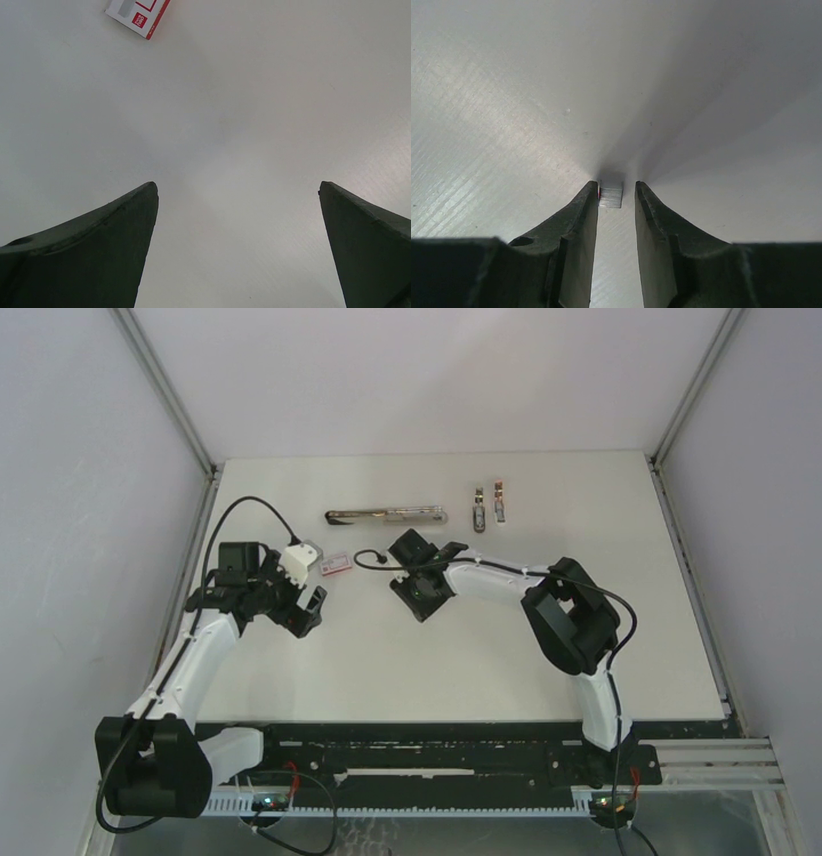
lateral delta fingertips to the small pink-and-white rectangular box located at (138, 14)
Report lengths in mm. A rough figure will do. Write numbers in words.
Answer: left: eighty-four millimetres
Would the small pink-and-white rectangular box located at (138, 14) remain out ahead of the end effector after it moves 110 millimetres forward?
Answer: yes
